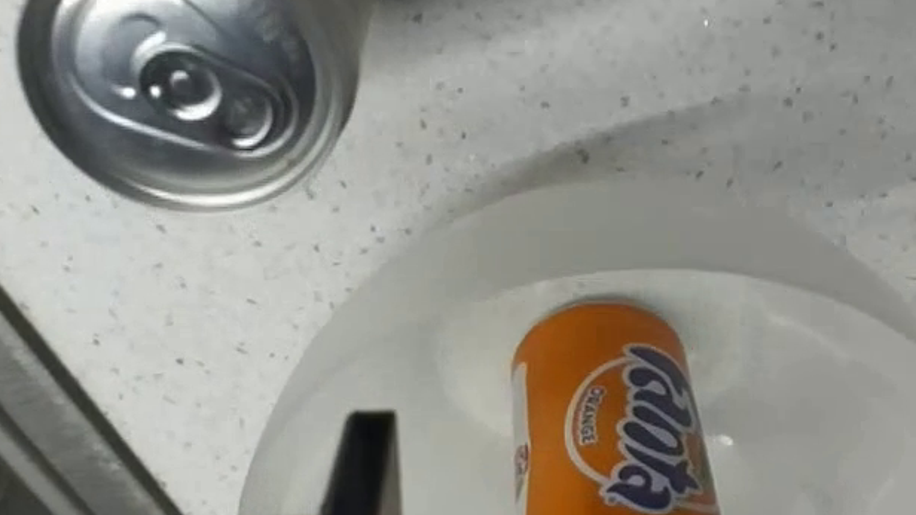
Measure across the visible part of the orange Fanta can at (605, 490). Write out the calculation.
True size ≈ 5.3 cm
Edges: (518, 494), (714, 487)
Size in the image = √((714 − 518)² + (494 − 487)²) = 196 px
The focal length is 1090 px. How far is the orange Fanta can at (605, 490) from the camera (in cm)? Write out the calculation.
Distance = focal length × true size ÷ size in the image = 1090 × 5.3 ÷ 196 = 29.5 cm
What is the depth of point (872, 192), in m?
0.321
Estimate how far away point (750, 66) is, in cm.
29.4
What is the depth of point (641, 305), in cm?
34.7
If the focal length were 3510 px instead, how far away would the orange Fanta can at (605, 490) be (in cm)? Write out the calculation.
Distance = focal length × true size ÷ size in the image = 3510 × 5.3 ÷ 196 = 94.9 cm
